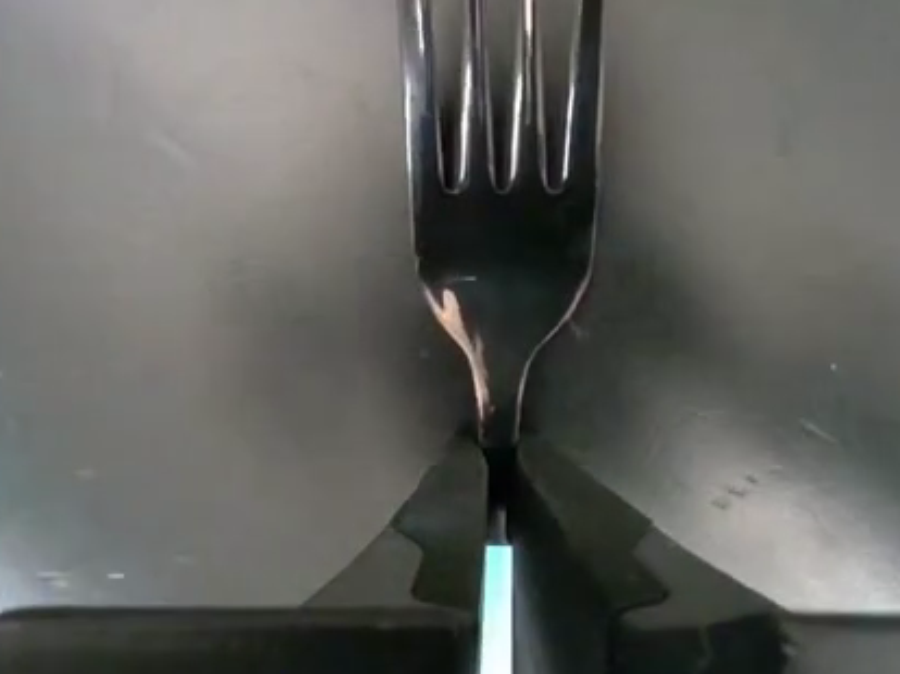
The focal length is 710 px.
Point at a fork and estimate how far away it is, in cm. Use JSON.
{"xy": [503, 205], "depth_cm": 10.1}
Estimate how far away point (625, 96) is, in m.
0.099
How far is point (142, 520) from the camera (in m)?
0.129
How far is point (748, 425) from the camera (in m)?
0.108
